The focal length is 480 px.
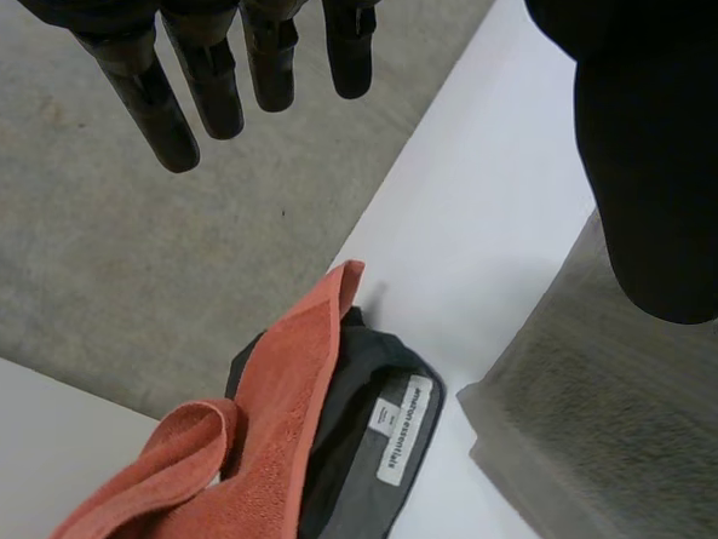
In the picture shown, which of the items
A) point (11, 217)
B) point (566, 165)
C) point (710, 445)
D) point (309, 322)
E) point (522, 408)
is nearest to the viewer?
point (710, 445)

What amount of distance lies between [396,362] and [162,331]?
1.587ft

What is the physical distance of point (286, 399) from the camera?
1.122 ft

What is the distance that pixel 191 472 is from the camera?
34.9 centimetres

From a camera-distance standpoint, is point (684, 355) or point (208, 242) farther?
point (208, 242)

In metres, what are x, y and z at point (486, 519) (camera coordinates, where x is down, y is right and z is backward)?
(0.127, 0.065, -0.237)

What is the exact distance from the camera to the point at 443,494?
26.9cm

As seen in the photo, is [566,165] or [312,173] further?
[312,173]

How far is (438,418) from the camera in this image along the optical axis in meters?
0.307

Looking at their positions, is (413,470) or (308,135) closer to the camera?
(413,470)

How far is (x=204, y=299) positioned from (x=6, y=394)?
0.869 feet

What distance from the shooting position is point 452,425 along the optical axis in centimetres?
29.4

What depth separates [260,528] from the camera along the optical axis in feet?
0.902

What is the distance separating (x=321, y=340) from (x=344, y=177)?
14.78 inches

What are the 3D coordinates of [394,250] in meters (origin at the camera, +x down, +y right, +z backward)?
(-0.021, 0.039, -0.522)

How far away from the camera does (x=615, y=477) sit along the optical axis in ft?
0.636

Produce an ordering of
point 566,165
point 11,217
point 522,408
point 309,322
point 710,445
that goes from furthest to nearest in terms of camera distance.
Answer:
1. point 11,217
2. point 309,322
3. point 566,165
4. point 522,408
5. point 710,445

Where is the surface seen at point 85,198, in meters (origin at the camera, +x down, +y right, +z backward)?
(-0.093, -0.357, -0.623)

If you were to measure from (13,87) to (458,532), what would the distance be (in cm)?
67.6

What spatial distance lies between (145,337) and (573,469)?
24.37 inches

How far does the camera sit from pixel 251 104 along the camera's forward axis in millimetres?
645

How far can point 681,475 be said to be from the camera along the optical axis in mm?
174

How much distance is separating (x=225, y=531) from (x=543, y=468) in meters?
0.188
